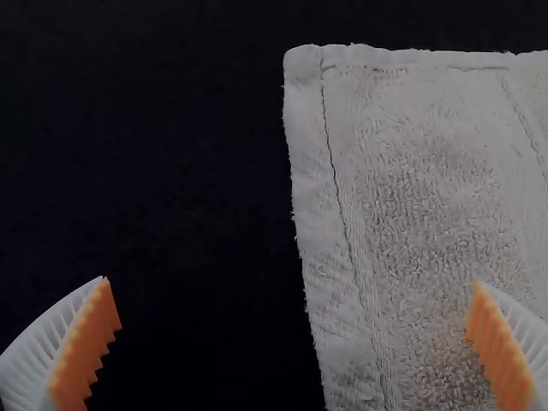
The side hem at column 320, row 239 lies at a distance from the spot at column 157, row 116 of about 6.9 centimetres.
The spot at column 473, row 44 lies at a distance from the spot at column 47, row 211 of about 16.6 centimetres.
The spot at column 39, row 83 lies at a distance from the spot at column 83, row 96 of about 2.9 centimetres.
The spot at column 49, row 232 lies at a distance from the spot at column 283, row 78 of about 9.3 centimetres.
In camera coordinates, the spot at column 473, row 44 has a depth of 16.2 centimetres.
As for the side hem at column 320, row 239 and the spot at column 157, row 116, the farther away is the spot at column 157, row 116.
Between the spot at column 47, row 211 and the spot at column 39, row 83, the nearer to the camera turns out to be the spot at column 47, row 211.
For the spot at column 283, row 78 versus the spot at column 49, row 232, closer to the camera is the spot at column 49, row 232.
